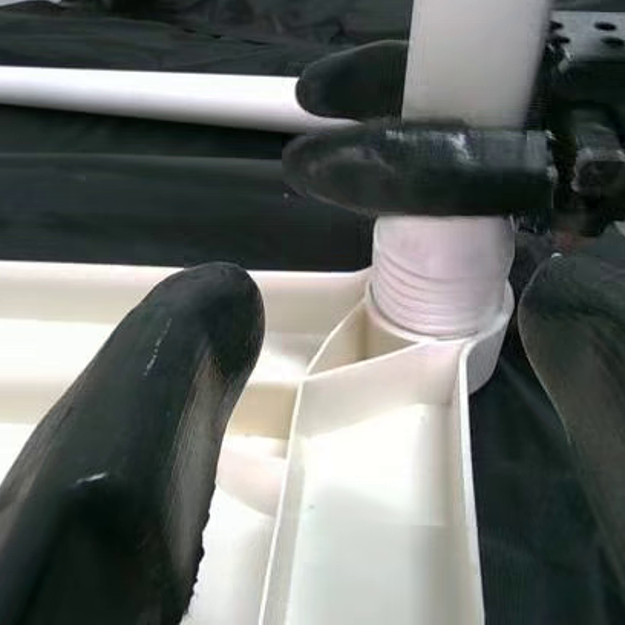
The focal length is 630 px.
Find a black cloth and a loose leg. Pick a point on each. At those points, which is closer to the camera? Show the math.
Black cloth: pixel (69, 196), depth ≈ 29.8 cm
Loose leg: pixel (115, 92), depth ≈ 34.5 cm
Depths: 29.8 < 34.5
Closer: black cloth
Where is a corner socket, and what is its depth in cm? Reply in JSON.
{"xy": [431, 350], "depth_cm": 20.0}
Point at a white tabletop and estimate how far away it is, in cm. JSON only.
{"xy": [363, 503], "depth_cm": 17.8}
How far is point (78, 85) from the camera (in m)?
0.348
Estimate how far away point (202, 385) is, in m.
0.072
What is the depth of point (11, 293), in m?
0.224
